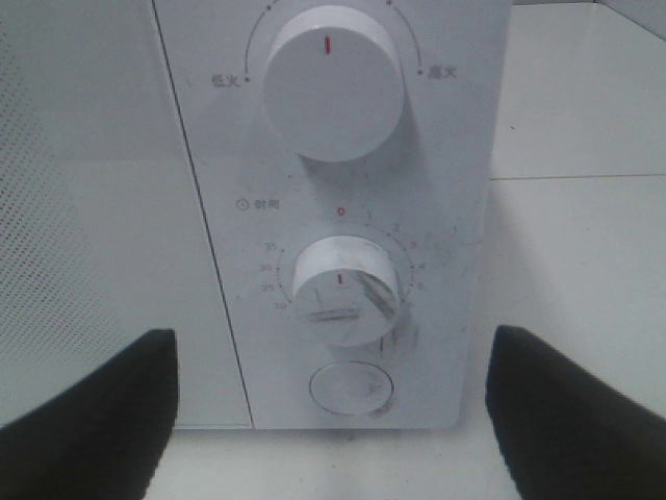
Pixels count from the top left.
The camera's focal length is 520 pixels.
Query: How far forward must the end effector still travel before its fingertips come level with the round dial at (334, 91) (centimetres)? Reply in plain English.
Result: Along the gripper's pointing direction, the round dial at (334, 91) lies ahead of the fingertips by 3.2 cm.
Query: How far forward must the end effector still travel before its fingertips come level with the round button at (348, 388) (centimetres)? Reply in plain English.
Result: Along the gripper's pointing direction, the round button at (348, 388) lies ahead of the fingertips by 8.1 cm.
